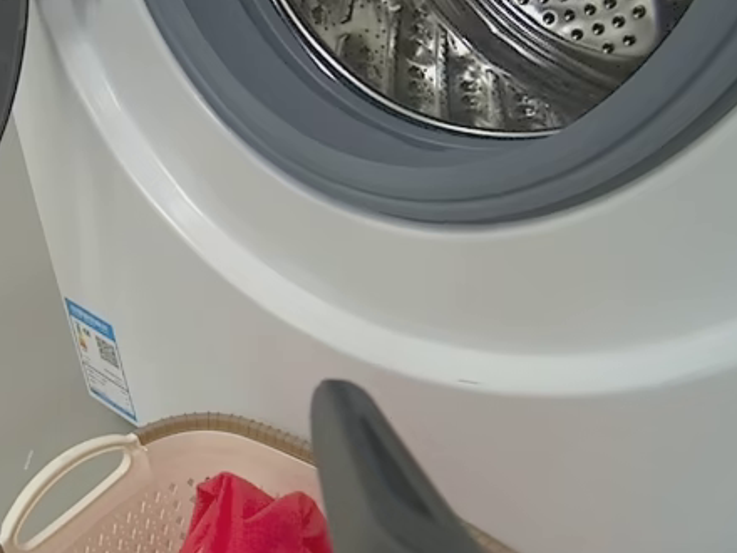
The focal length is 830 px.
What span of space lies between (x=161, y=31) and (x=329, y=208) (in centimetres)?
14.5

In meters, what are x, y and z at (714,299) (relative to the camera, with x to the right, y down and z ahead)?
(0.126, 0.010, 0.363)

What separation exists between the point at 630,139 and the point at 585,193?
3.2cm

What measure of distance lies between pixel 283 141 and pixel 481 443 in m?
0.191

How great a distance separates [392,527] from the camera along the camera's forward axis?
8.6 cm

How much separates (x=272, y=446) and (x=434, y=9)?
0.447 meters

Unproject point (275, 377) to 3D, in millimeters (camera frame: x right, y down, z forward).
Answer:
(-60, 65, 534)

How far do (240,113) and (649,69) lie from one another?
0.218 meters

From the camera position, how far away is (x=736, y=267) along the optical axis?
13.96 inches

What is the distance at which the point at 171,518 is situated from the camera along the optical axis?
56.7 cm

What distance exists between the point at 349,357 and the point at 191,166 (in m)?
0.157

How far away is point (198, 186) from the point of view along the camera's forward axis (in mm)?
522

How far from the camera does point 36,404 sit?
0.776 m

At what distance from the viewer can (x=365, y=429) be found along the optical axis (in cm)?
9.8

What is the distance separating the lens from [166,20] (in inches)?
18.72

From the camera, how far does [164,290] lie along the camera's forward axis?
0.566 metres

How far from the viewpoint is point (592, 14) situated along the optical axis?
0.744 m

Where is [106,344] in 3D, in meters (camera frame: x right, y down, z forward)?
(-0.217, 0.056, 0.665)
